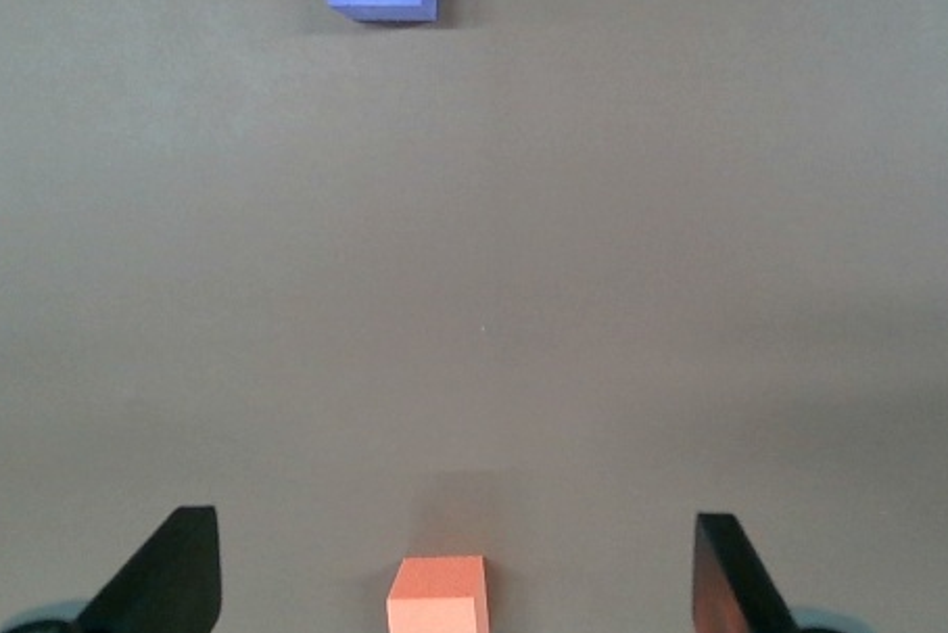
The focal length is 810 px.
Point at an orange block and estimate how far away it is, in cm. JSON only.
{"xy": [439, 594], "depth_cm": 55.7}
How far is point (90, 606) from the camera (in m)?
0.115
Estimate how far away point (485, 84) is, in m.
0.565
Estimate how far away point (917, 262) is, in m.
0.565
